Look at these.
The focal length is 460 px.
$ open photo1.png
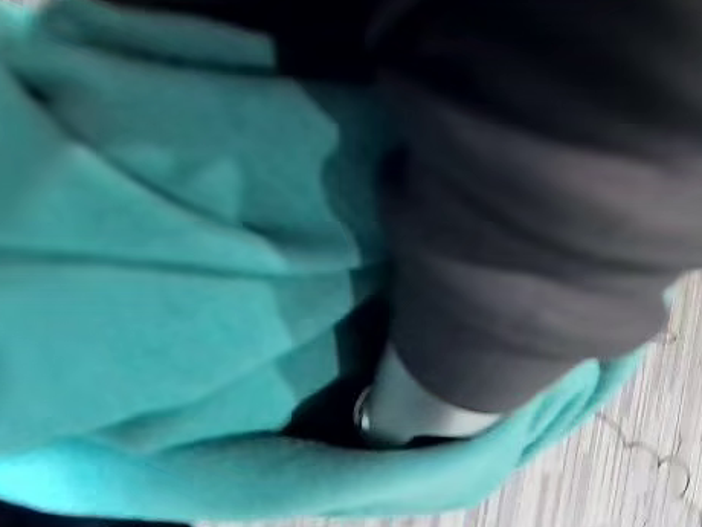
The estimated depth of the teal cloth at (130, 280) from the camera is 0.08 m.
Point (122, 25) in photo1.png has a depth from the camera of 0.08 m.
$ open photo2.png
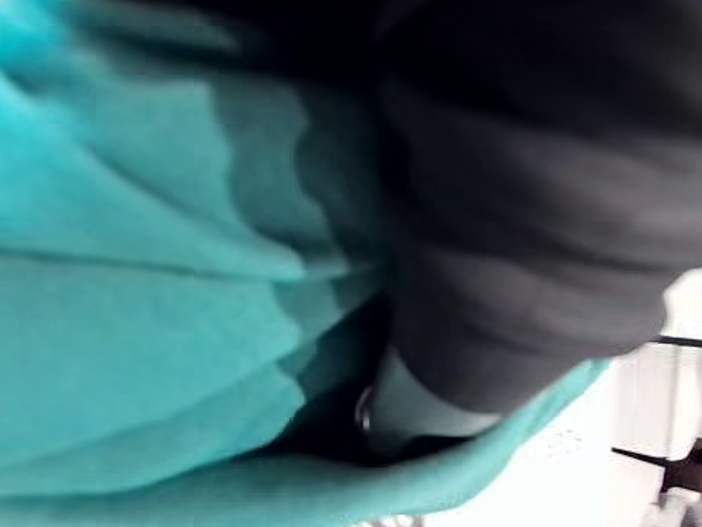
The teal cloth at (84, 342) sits 0.08 m from the camera.
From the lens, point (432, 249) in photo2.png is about 0.07 m away.
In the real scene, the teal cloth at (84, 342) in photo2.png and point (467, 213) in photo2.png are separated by 0.06 m, point to point.
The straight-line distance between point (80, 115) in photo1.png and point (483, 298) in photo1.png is 0.07 m.
